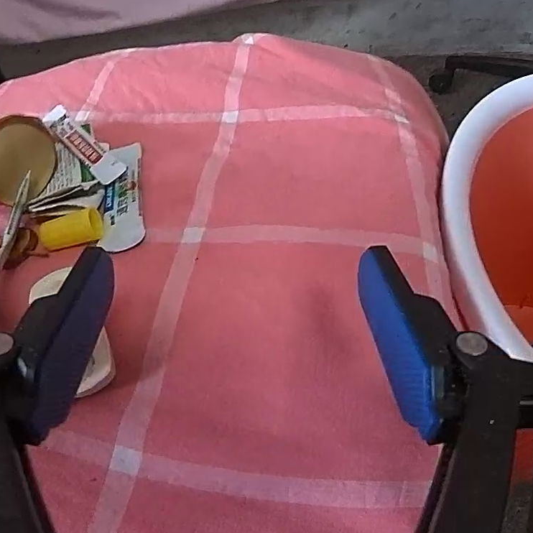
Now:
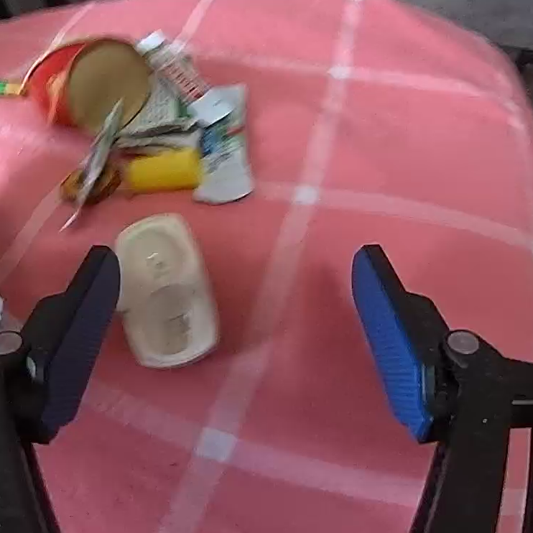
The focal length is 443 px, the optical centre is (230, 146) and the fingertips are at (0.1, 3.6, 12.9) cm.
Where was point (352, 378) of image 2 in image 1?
[240, 393]
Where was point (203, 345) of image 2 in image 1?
[100, 377]
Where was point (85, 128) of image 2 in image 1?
[2, 200]
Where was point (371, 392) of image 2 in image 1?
[259, 403]
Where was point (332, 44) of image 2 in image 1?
[223, 90]
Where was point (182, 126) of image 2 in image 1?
[85, 186]
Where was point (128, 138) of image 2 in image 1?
[40, 204]
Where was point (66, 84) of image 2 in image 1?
out of view
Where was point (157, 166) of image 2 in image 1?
[63, 226]
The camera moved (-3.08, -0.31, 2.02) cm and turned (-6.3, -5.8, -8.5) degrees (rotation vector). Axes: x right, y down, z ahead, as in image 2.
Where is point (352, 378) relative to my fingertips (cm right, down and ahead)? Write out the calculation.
In image 1: (240, 393)
Lens distortion: too large to triangulate
Estimated depth ≈ 11.6 cm
Right of the camera ≈ 3.6 cm
Down from the camera ≈ 7.0 cm
Offset = (right, down, depth) − fingertips = (3.6, 7.0, 11.6) − (0.1, 3.6, 12.9) = (3.5, 3.4, -1.3) cm
Between the fingers? no
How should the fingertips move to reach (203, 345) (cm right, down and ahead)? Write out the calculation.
In image 1: (100, 377)
Lens distortion: too large to triangulate
Estimated depth ≈ 11.9 cm
Right of the camera ≈ -0.8 cm
Down from the camera ≈ 5.8 cm
Offset = (right, down, depth) − fingertips = (-0.8, 5.8, 11.9) − (0.1, 3.6, 12.9) = (-0.9, 2.2, -1.0) cm
Between the fingers? no
